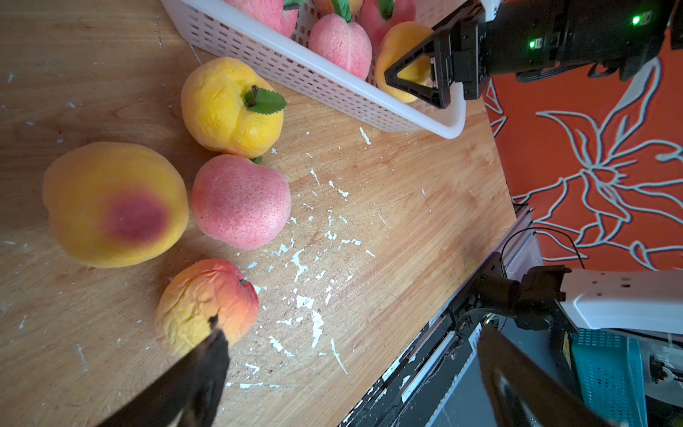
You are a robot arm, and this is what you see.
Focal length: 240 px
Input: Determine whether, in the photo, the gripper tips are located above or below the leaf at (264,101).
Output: below
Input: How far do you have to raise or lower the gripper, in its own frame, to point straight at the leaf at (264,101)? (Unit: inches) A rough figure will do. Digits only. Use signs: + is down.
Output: -3
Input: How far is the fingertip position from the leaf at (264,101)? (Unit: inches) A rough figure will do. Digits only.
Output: 7
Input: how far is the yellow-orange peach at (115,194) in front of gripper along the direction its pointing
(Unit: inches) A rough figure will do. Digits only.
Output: 3
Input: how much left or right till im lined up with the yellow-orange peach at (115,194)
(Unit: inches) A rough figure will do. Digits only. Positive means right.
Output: -5
